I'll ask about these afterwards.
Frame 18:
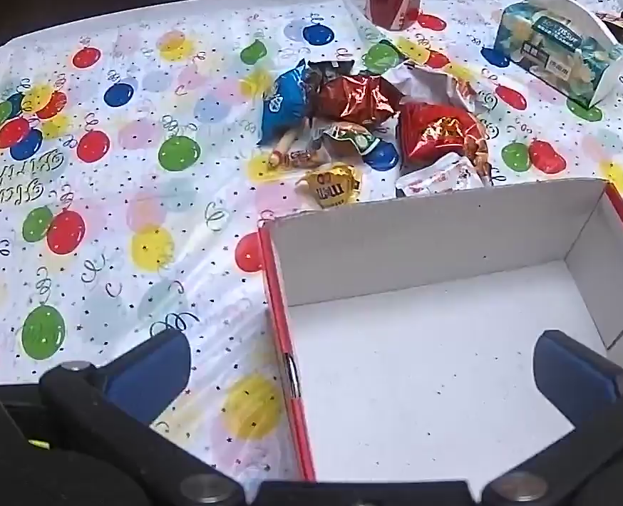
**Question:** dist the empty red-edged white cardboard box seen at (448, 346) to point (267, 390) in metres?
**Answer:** 0.147 m.

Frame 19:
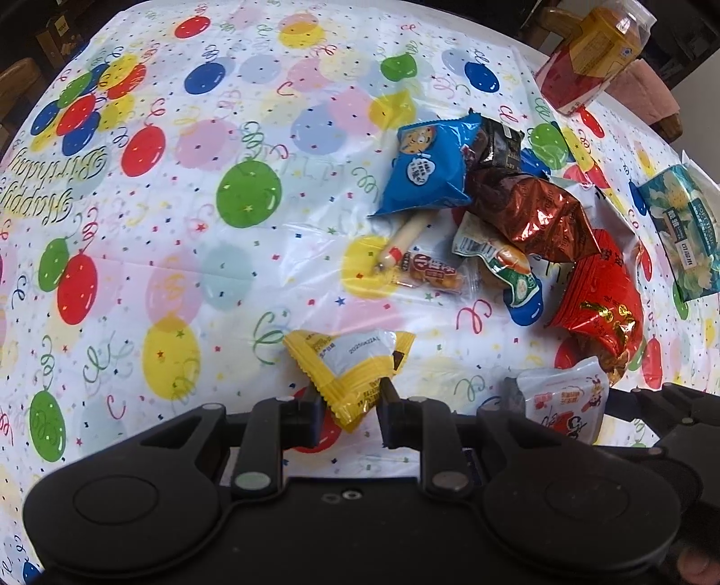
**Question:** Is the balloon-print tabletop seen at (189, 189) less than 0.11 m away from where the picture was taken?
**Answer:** Nope.

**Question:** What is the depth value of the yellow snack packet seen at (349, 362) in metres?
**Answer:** 0.138 m.

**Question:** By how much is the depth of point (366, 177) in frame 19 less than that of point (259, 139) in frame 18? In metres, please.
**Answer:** 0.322 m.

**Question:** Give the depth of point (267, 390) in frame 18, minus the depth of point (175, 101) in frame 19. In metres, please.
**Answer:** 0.180 m.

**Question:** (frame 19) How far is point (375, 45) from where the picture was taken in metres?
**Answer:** 0.257 m.

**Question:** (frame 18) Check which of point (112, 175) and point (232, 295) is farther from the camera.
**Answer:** Point (112, 175).

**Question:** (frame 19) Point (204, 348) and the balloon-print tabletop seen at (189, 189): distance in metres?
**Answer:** 0.110 m.

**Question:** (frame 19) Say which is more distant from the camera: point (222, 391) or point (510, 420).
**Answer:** Point (222, 391).

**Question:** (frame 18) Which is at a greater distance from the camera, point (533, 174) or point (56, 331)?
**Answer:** Point (533, 174).

